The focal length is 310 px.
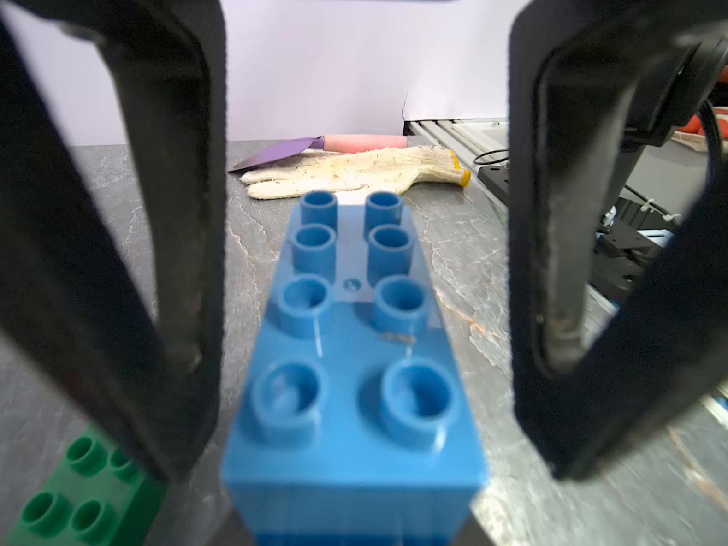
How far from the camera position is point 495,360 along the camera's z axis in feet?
0.56

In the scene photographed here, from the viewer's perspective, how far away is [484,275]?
0.22m

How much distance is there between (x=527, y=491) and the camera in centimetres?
12.6

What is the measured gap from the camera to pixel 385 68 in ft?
1.58

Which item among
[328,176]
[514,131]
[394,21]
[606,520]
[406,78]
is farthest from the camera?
[406,78]

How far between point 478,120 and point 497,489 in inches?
22.02

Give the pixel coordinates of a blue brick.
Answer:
[353, 340]

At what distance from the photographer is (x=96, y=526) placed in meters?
0.09

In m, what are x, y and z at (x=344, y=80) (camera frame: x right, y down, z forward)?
(-0.032, -0.276, 0.471)

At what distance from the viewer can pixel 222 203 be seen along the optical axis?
7.0cm

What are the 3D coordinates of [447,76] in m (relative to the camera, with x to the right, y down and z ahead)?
(0.134, -0.301, 0.516)

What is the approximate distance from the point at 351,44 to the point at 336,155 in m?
0.20

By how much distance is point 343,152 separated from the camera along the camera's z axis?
0.37 m

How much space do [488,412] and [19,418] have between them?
0.701ft

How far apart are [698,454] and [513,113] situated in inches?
6.53

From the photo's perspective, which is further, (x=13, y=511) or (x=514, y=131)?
(x=13, y=511)

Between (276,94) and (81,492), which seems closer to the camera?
(81,492)

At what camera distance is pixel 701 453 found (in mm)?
142
